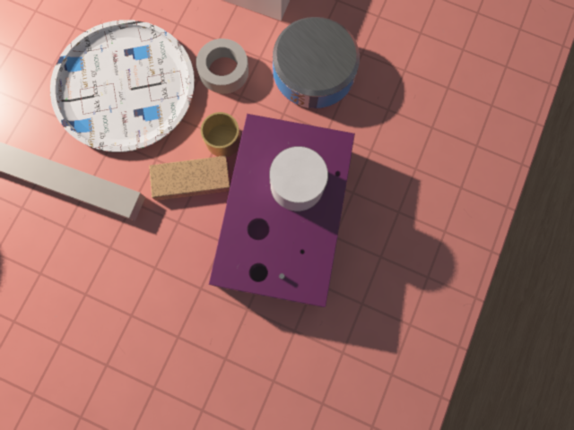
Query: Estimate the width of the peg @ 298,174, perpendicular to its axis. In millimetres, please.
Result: 46
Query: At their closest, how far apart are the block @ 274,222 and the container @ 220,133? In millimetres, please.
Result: 6
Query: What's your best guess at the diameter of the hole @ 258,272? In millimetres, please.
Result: 16
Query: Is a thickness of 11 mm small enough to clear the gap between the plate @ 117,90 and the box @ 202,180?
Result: yes
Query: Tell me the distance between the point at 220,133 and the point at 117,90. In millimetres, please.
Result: 115
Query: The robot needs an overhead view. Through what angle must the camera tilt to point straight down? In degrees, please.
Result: 11
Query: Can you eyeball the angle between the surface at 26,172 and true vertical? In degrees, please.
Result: 90
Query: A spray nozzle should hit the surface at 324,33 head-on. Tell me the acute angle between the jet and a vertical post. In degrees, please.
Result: 0
